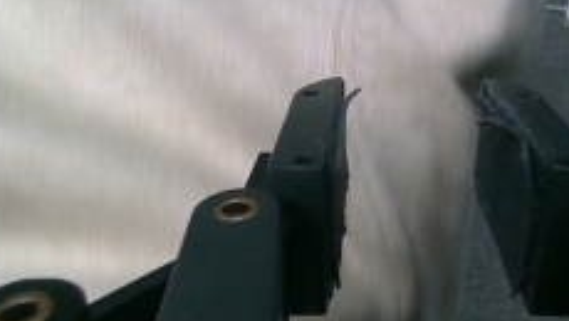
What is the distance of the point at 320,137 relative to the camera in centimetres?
8.5

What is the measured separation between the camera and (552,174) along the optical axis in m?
0.07

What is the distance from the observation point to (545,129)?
0.266ft

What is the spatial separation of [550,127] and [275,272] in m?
0.05

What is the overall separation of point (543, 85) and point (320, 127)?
0.97 m

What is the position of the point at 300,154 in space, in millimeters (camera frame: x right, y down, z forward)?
(3, -1, 81)

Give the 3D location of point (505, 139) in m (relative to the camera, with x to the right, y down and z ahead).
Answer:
(0.038, -0.003, 0.087)

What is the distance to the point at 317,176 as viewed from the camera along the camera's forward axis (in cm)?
7.8

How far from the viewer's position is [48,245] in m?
0.16

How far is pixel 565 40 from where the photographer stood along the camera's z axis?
97.2 centimetres

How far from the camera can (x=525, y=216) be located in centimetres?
7.8

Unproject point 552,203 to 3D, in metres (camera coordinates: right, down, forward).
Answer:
(0.038, 0.006, 0.072)

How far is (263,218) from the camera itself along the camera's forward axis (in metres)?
0.07

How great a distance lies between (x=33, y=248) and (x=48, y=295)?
0.10m

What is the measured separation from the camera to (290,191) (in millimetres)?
79
